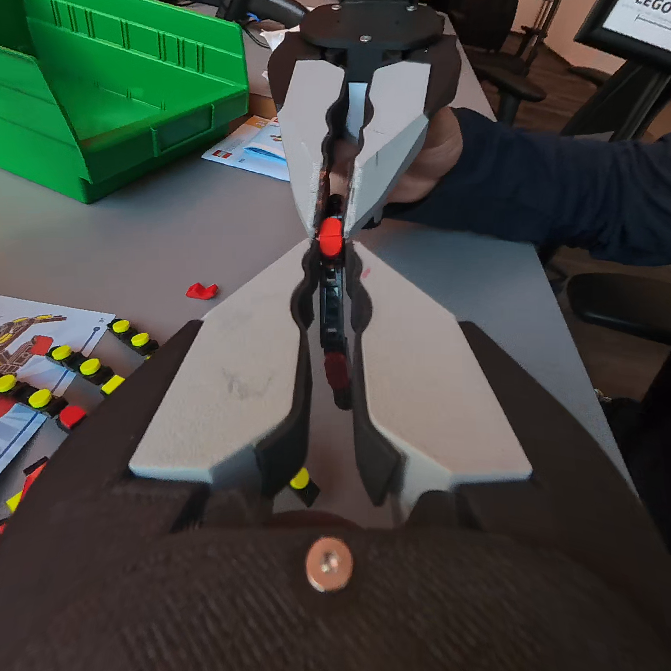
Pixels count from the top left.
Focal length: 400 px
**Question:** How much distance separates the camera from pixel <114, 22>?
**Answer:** Around 37.6 cm

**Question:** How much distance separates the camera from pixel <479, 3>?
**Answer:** Around 234.9 cm

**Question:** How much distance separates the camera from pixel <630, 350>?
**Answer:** Around 141.2 cm

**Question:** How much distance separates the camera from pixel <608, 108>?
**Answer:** Around 90.4 cm

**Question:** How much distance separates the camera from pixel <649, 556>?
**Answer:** Around 5.9 cm

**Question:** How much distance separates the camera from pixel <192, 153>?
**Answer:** Around 36.8 cm

